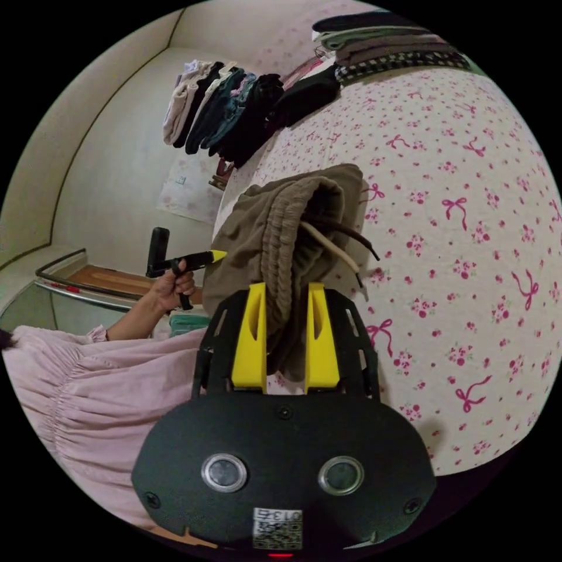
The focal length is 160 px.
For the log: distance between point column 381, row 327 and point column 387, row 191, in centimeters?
It comes to 15.0 cm.

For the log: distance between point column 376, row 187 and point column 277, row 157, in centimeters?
It comes to 34.9 cm.

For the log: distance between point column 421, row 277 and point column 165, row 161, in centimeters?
It comes to 249.3 cm.

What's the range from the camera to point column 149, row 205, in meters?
Depth: 1.457 m.

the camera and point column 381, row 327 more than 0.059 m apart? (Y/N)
Y

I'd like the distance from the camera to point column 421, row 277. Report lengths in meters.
It's about 0.115 m away.

